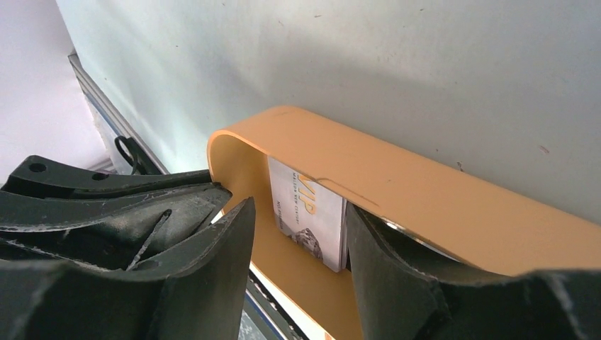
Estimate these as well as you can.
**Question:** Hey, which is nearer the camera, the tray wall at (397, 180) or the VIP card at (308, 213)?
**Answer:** It's the tray wall.

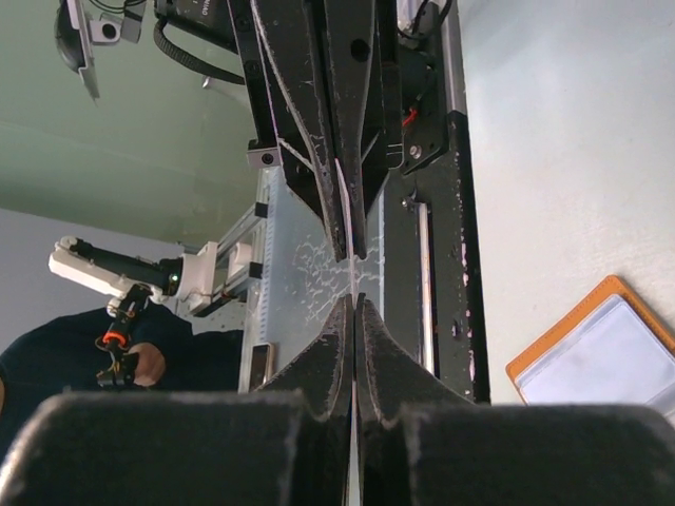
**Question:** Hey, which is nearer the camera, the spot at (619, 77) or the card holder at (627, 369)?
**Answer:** It's the card holder at (627, 369).

